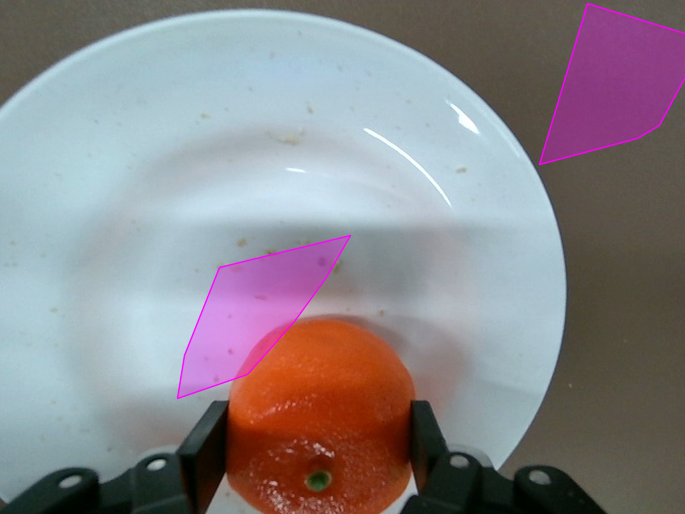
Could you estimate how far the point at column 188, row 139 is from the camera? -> 150 mm
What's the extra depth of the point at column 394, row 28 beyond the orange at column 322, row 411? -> 22 mm
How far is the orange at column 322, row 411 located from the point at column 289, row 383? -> 14 mm
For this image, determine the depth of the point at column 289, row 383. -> 135 mm
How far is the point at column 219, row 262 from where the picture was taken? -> 165 mm
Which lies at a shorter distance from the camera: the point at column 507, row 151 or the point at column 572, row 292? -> the point at column 507, row 151
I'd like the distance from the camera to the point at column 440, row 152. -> 154 mm
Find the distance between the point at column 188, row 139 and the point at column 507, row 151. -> 116 mm
